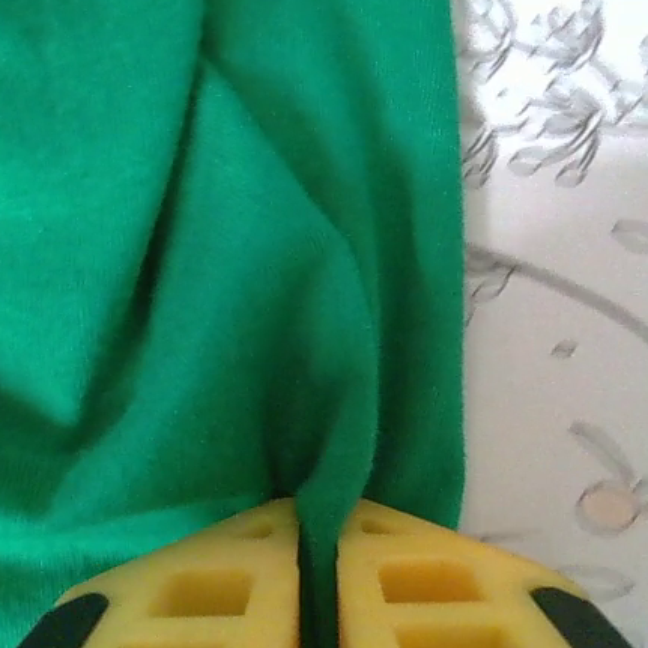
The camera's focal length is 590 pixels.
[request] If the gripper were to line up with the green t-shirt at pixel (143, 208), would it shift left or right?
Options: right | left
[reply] left
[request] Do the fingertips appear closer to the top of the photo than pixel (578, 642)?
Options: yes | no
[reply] yes
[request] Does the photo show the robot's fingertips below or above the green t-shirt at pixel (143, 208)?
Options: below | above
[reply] below
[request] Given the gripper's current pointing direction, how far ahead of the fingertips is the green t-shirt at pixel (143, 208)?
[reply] 22 mm
